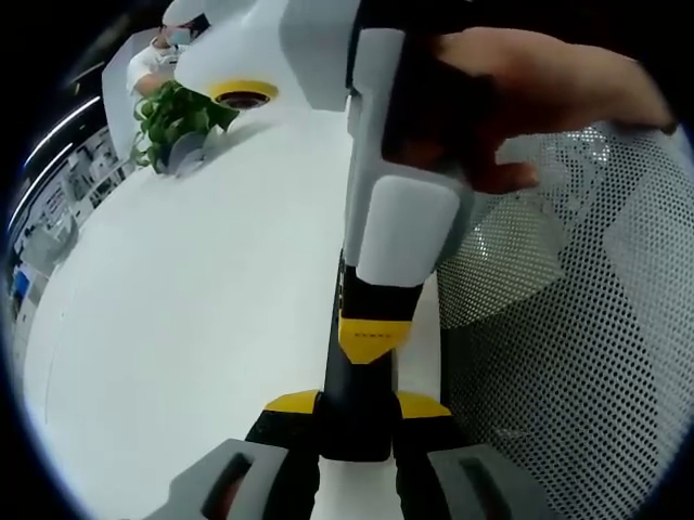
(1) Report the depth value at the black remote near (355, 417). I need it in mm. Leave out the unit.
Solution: 96
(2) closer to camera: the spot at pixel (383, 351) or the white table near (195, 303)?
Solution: spot at pixel (383, 351)
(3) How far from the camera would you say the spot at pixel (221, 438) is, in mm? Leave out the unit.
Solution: 100
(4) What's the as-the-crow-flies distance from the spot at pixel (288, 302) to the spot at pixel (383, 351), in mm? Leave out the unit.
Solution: 91
